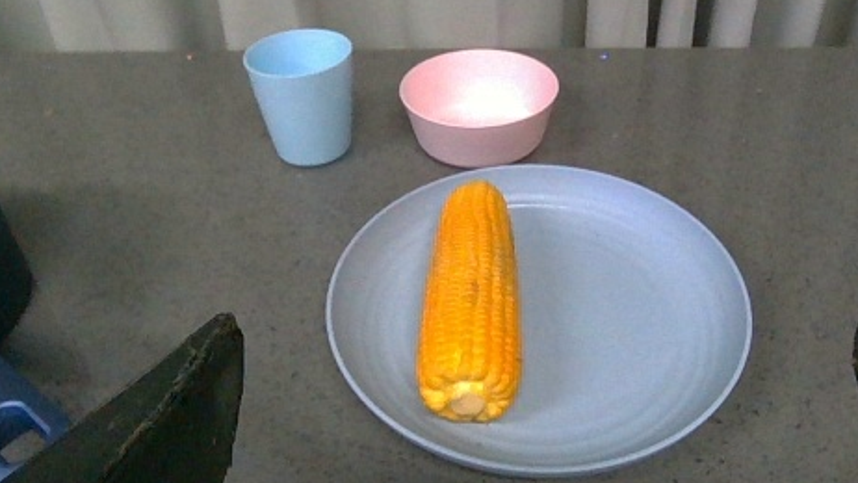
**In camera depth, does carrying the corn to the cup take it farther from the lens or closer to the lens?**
farther

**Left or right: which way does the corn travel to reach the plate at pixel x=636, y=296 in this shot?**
right

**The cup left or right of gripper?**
left

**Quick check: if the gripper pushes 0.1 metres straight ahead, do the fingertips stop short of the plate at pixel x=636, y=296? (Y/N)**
Y.

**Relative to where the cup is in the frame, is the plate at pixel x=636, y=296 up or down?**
down

